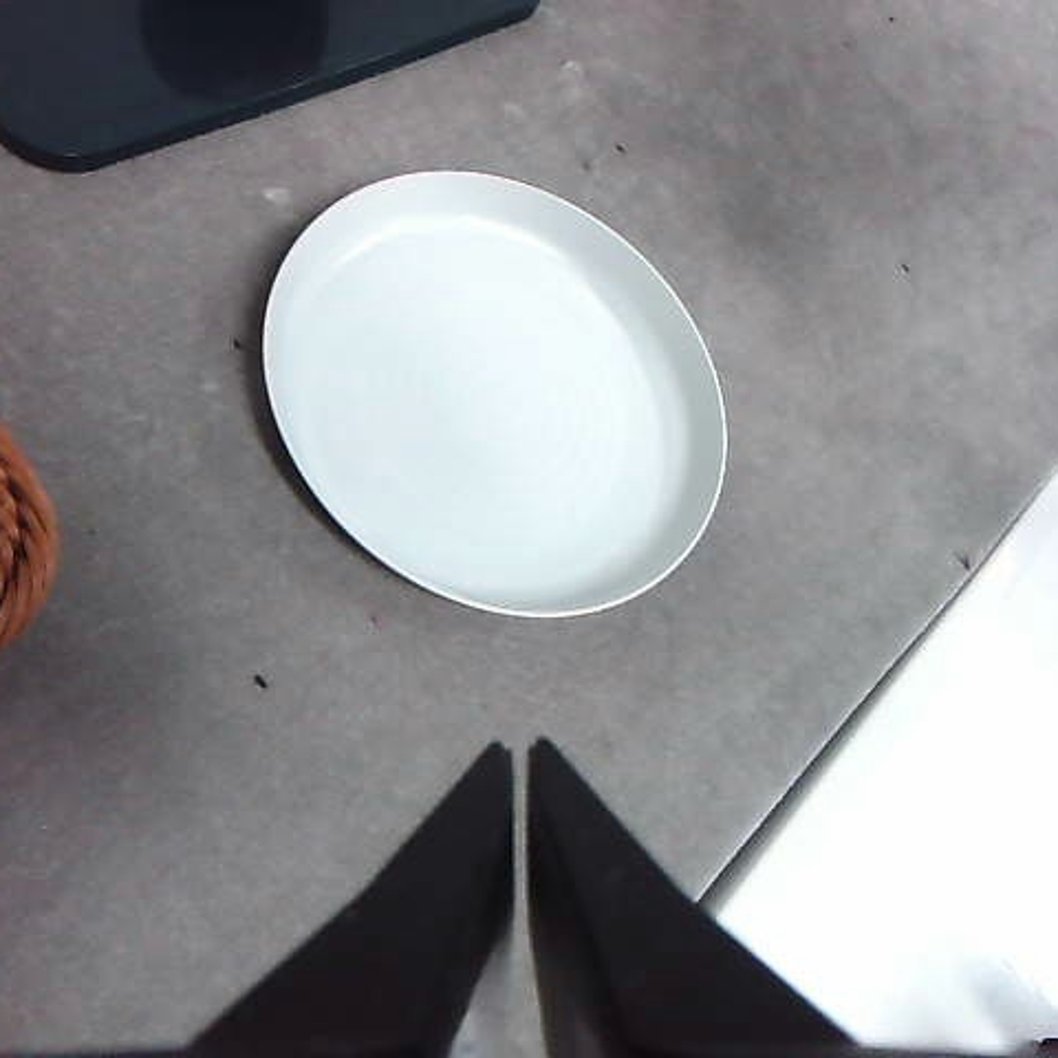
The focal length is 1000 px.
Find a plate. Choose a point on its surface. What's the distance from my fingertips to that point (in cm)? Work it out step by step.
Where the fingertips would meet: pixel (529, 770), depth ≈ 12.3 cm
Plate: pixel (497, 406), depth ≈ 38.9 cm
Forward = object depth - fingertip depth = 38.9 - 12.3 = 26.6 cm
Right of the fingertips ≈ -1.0 cm
Down from the fingertips ≈ -7.8 cm
Straight-line distance = √(forward² + right² + down²) = √(26.6² + (-1.0)² + (-7.8)²) = 27.7 cm
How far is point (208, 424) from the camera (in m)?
0.344
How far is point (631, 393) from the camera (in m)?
0.417
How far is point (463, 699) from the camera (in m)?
0.345
